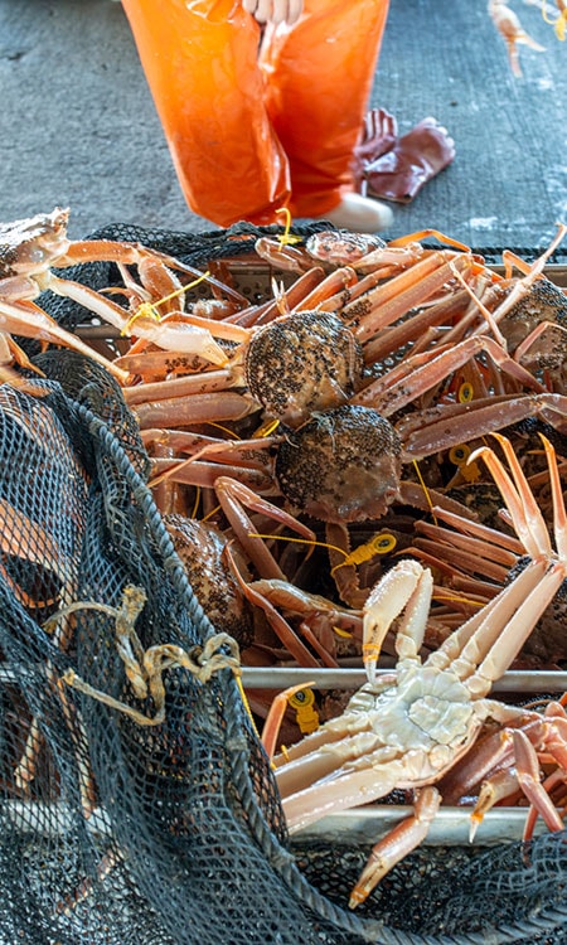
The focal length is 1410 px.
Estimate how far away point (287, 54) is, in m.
2.55
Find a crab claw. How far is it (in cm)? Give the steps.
Position in the image: (389, 606)
Endpoints: (369, 682), (416, 561)
Size in the image = sqrt((416 - 369)^2 + (682 - 561)^2) = 130 px
True size: about 11.0 cm
Depth = focal length * true size / size in the image = 1410 * 11.0 / 130 = 119.3 cm
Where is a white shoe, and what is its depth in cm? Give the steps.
Position in the image: (359, 214)
Endpoints: (321, 214), (392, 217)
Size in the image = sqrt((392 - 321)^2 + (217 - 214)^2) = 71 px
True size: about 13.6 cm
Depth = focal length * true size / size in the image = 1410 * 13.6 / 71 = 270.1 cm
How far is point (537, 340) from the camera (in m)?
1.59
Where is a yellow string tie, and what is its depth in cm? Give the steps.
Position in the image: (153, 306)
Endpoints: (120, 333), (209, 272)
Size in the image = sqrt((209 - 120)^2 + (333 - 272)^2) = 108 px
True size: about 10.9 cm
Depth = focal length * true size / size in the image = 1410 * 10.9 / 108 = 142.3 cm
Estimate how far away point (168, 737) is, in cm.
107.9
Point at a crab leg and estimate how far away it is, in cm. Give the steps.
Position in the image: (435, 373)
Endpoints: (352, 401), (508, 355)
Size in the image = sqrt((508 - 352)^2 + (401 - 355)^2) = 163 px
True size: about 17.8 cm
Depth = focal length * true size / size in the image = 1410 * 17.8 / 163 = 154.0 cm
